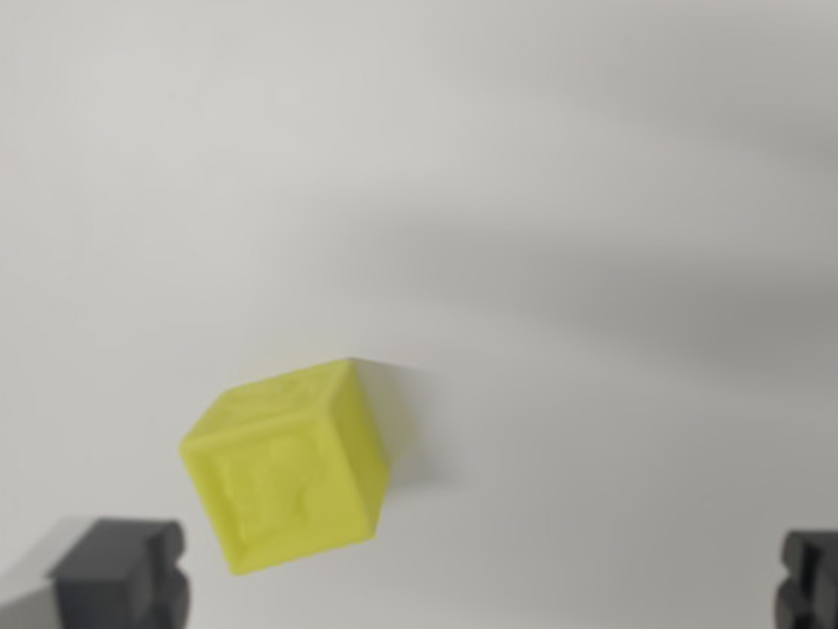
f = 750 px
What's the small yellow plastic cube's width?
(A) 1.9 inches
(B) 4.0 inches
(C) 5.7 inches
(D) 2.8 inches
D
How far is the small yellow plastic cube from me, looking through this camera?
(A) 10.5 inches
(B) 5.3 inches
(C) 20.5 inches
A
